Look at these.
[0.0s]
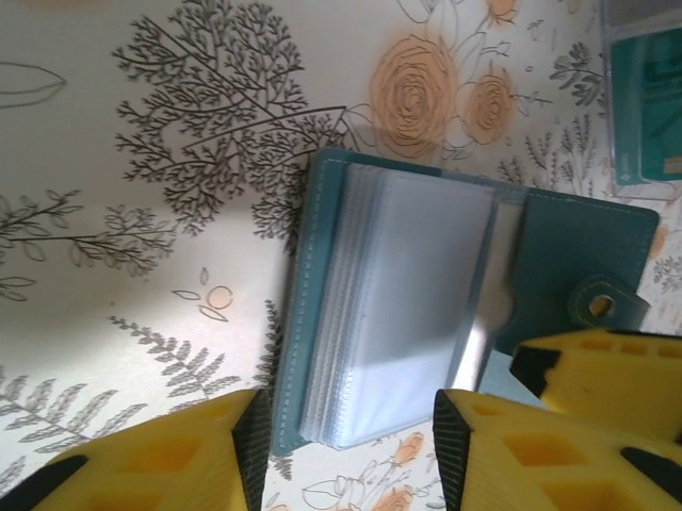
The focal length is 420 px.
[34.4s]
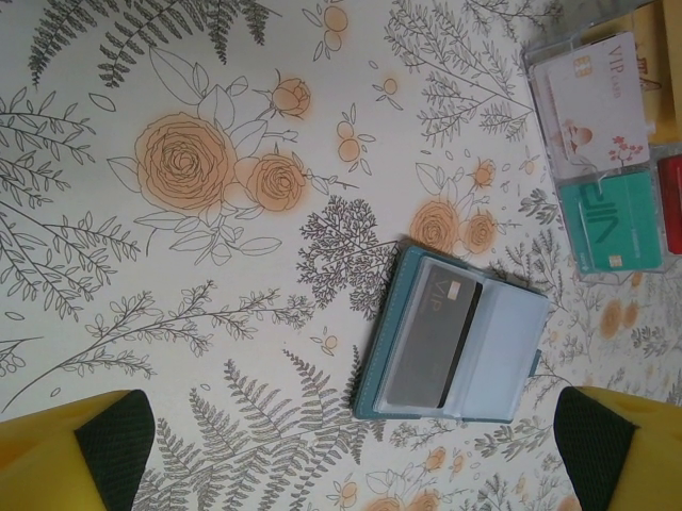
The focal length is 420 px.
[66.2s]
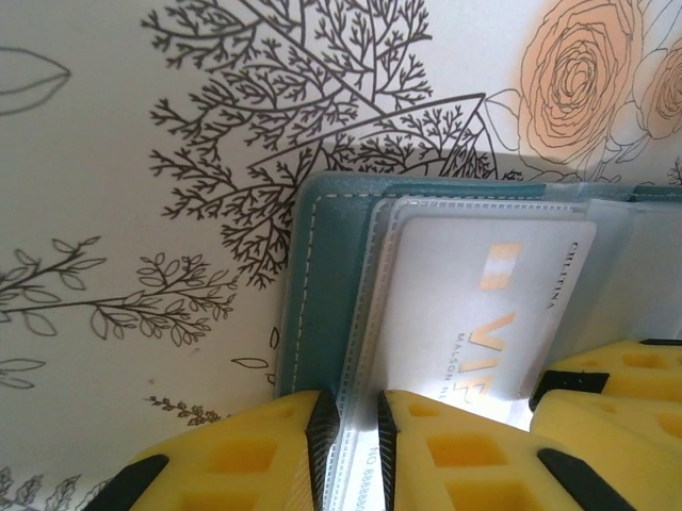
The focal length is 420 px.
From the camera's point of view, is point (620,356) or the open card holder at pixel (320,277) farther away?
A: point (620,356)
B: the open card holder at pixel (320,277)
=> A
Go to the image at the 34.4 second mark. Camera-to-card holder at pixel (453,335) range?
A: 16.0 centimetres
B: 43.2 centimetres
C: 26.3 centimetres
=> C
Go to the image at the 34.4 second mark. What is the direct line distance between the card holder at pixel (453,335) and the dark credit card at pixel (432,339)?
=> 1.9 centimetres
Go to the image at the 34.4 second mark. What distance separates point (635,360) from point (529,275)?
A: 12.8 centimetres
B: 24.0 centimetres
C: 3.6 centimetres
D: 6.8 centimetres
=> B
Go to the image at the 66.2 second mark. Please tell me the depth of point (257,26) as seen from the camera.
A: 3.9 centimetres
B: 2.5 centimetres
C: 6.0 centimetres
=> C
